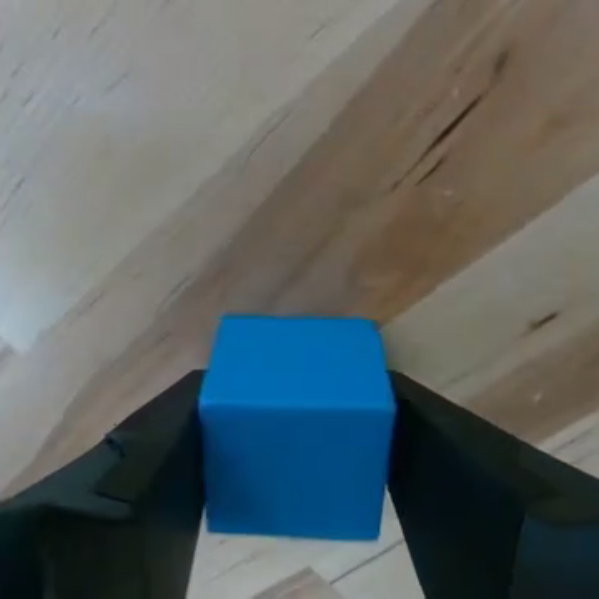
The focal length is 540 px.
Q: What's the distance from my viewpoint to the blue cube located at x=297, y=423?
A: Around 8.5cm.
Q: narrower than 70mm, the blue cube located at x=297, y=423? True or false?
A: True.
